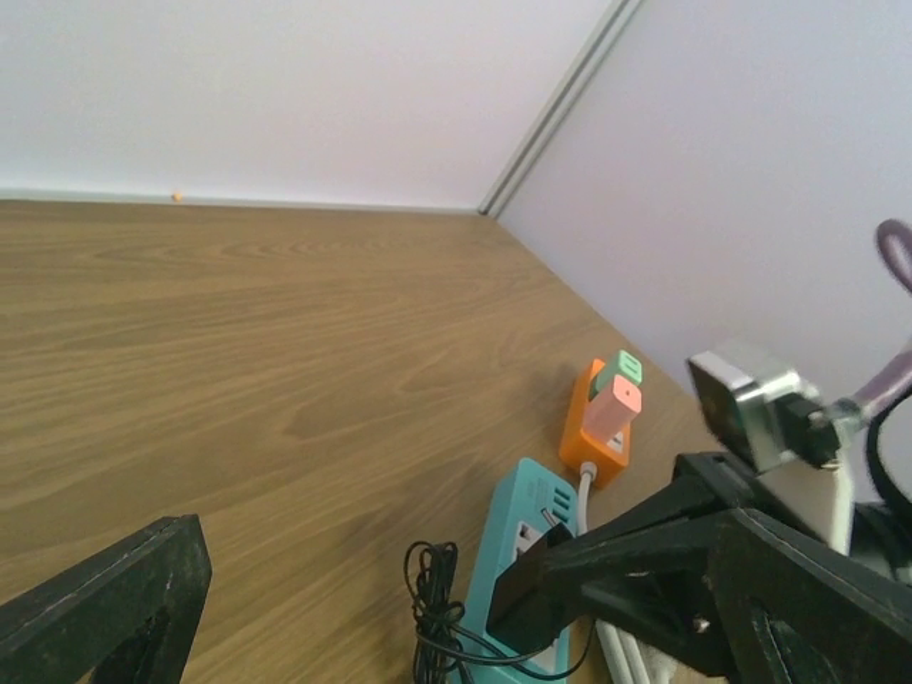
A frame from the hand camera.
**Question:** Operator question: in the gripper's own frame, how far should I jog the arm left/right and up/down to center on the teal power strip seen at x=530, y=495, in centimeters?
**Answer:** right by 4.9 centimeters; down by 16.9 centimeters

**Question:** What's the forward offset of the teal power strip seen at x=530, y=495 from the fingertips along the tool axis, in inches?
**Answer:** 8.4 inches

